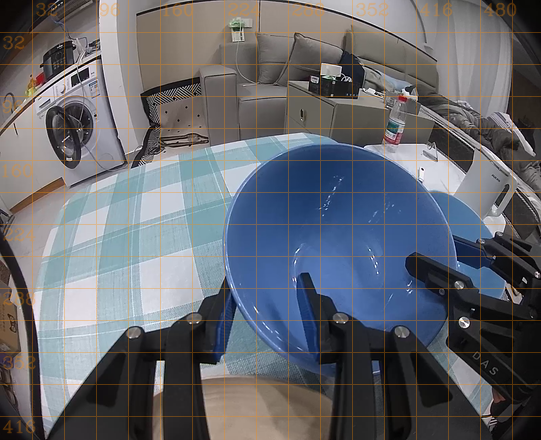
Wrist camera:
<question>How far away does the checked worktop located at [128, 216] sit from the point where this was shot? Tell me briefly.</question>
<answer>28.3 centimeters from the camera.</answer>
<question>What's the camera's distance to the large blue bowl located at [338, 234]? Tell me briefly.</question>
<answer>About 19.2 centimeters from the camera.</answer>
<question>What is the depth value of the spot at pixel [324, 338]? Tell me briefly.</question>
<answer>Maybe 6.9 centimeters.</answer>
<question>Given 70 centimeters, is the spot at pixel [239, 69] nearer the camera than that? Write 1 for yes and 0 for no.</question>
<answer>0</answer>
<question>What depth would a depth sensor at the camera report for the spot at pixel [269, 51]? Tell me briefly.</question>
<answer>Roughly 116.3 centimeters from the viewpoint.</answer>
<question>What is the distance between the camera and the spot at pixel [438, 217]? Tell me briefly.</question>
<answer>12.7 centimeters from the camera.</answer>
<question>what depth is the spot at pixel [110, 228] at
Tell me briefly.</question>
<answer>About 26.4 centimeters from the camera.</answer>
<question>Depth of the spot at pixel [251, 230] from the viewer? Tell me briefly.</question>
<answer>It's 14.1 centimeters away.</answer>
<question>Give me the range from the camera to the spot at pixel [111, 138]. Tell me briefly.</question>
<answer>It's roughly 102.8 centimeters from the lens.</answer>
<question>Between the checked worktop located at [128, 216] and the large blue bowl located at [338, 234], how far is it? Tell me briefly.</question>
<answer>Around 31.1 centimeters.</answer>
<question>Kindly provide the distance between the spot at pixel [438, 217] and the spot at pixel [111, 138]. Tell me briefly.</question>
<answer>Around 162.6 centimeters, point to point.</answer>
